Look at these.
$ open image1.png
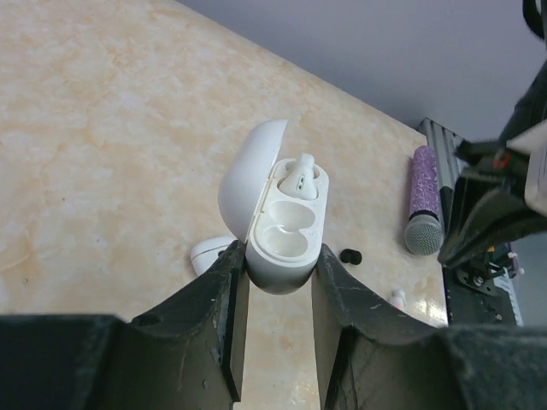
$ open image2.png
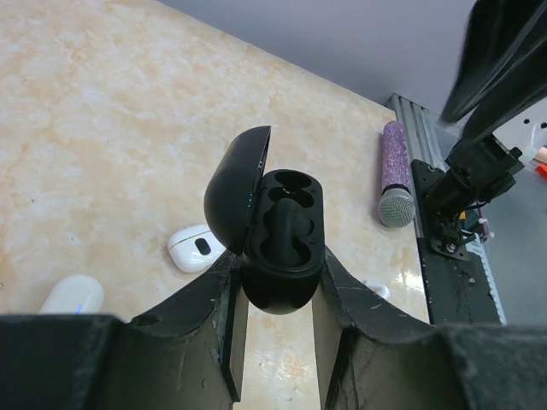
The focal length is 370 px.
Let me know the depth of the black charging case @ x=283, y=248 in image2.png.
Approx. 4.1 inches
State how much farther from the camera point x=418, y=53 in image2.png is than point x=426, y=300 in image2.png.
Approx. 10.2 inches
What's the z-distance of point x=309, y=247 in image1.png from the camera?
Approx. 4.8 inches
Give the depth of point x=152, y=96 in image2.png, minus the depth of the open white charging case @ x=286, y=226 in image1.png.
14.6 inches
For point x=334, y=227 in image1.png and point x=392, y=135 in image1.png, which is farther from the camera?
Point x=392, y=135 in image1.png
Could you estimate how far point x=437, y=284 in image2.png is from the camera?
Approx. 19.4 inches
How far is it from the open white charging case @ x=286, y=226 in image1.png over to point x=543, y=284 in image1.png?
Approx. 25.4 inches
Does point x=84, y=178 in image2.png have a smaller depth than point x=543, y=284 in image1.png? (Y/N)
Y
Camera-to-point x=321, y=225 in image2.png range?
Approx. 4.6 inches
